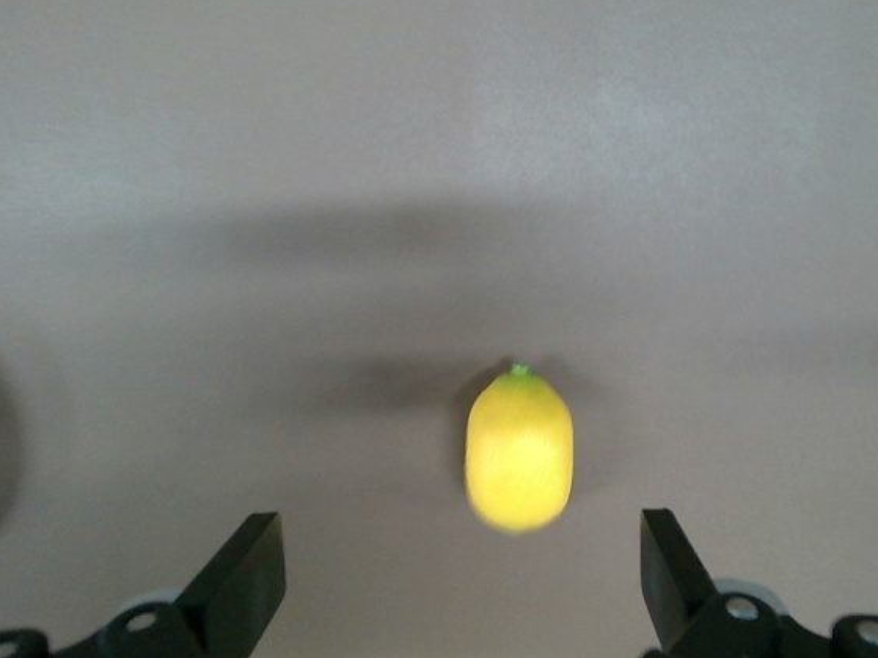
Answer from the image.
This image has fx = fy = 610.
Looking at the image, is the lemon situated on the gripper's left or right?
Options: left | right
right
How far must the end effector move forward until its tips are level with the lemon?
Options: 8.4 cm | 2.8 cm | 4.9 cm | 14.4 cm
14.4 cm
